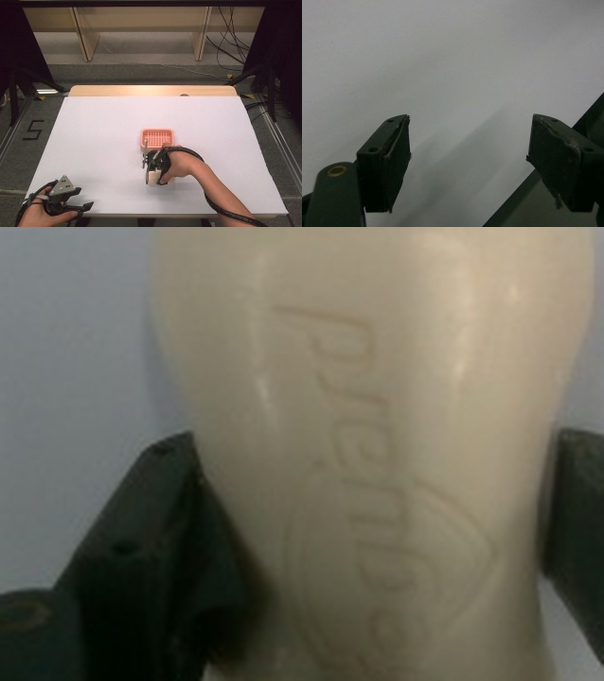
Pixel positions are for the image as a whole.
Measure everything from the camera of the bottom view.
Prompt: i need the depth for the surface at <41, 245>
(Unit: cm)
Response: 12

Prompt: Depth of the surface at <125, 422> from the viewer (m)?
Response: 0.11

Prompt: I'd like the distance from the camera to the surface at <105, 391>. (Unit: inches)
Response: 5

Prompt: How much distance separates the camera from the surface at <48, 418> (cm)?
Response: 12

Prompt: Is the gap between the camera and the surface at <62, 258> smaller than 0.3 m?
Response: Yes

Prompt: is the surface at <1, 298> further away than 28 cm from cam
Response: No

